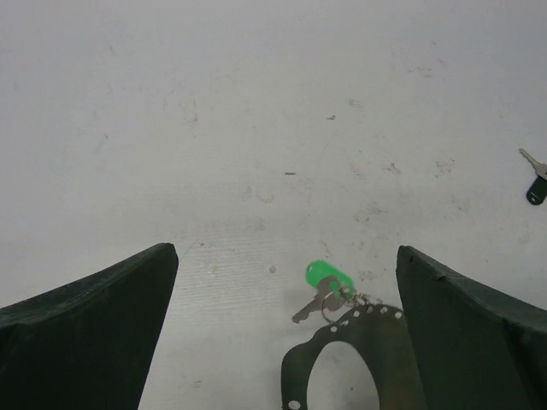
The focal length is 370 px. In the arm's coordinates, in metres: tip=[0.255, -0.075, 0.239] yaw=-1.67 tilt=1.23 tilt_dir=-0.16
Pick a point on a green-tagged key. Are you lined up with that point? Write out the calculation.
Green-tagged key: pixel (319, 269)
Where the gripper would land if it went straight down: (254, 304)
Error right in the picture: about 0.067 m
Error up in the picture: about 0.038 m
Picture right, in the arm's axes = (cos(yaw), sin(yaw)) = (cos(-1.67), sin(-1.67)) = (-0.099, -0.995)
Picture up, in the arm's axes = (-sin(yaw), cos(yaw)) = (0.995, -0.099)
Move = error right * picture right + error up * picture up = 0.067 * (-0.099, -0.995) + 0.038 * (0.995, -0.099) = (0.031, -0.070) m
Target = tip + move = (0.255, -0.075) + (0.031, -0.070) = (0.286, -0.145) m
Length of the move = sqrt(0.031^2 + (-0.070)^2) = 0.077 m
Lined up (within 0.02 m)? 0.077 >= 0.02, so no
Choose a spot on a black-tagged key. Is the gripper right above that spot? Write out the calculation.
Black-tagged key: pixel (538, 192)
Where the gripper would land if it went straight down: (254, 304)
Error right in the picture: about 0.348 m
Error up in the picture: about 0.146 m
Picture right, in the arm's axes = (cos(yaw), sin(yaw)) = (cos(-1.67), sin(-1.67)) = (-0.099, -0.995)
Picture up, in the arm's axes = (-sin(yaw), cos(yaw)) = (0.995, -0.099)
Move = error right * picture right + error up * picture up = 0.348 * (-0.099, -0.995) + 0.146 * (0.995, -0.099) = (0.111, -0.361) m
Target = tip + move = (0.255, -0.075) + (0.111, -0.361) = (0.366, -0.436) m
Length of the move = sqrt(0.111^2 + (-0.361)^2) = 0.378 m
Lined up (within 0.02 m)? 0.378 >= 0.02, so no
